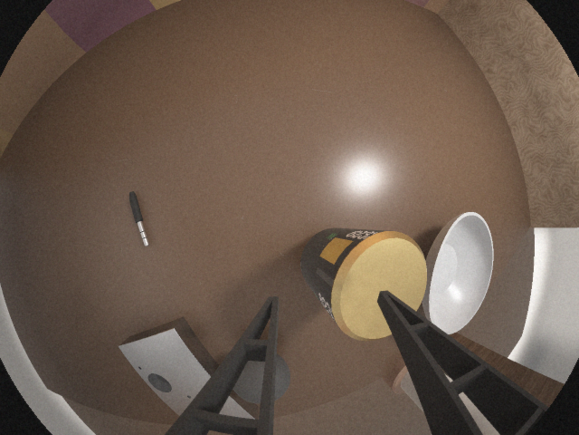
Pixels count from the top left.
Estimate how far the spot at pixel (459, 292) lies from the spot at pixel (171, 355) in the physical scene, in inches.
16.0

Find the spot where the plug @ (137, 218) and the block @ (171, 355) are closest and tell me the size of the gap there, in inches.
3.6

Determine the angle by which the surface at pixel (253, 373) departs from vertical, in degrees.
42

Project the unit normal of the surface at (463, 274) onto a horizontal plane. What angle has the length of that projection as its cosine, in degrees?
54

